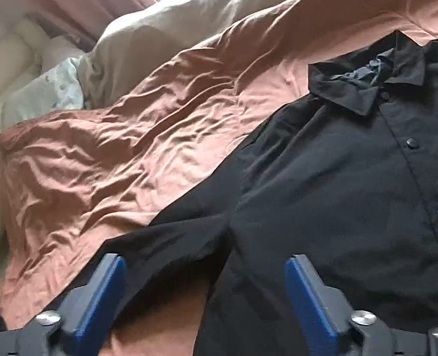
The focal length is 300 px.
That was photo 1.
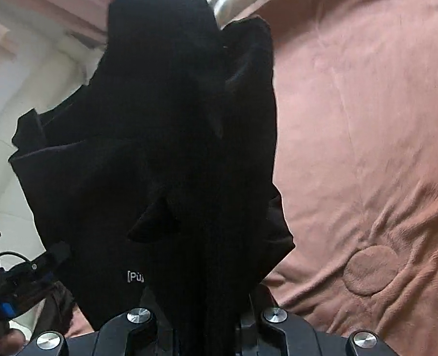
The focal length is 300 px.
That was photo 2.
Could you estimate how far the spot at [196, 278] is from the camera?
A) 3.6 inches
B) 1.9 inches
A
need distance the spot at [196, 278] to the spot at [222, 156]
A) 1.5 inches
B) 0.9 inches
A
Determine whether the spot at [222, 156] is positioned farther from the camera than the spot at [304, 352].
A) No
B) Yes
B
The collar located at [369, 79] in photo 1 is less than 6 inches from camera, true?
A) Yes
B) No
B
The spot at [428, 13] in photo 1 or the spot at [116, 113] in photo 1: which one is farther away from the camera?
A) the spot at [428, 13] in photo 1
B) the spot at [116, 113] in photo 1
B
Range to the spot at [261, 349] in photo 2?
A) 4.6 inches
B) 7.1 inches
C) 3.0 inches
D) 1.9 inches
C
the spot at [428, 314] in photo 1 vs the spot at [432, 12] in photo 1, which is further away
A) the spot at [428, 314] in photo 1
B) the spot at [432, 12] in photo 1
B
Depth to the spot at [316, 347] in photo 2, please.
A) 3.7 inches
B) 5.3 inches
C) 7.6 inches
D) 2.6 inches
D
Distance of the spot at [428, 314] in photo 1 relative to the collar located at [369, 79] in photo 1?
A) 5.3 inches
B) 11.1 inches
B
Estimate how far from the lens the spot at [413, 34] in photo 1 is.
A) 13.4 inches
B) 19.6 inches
A
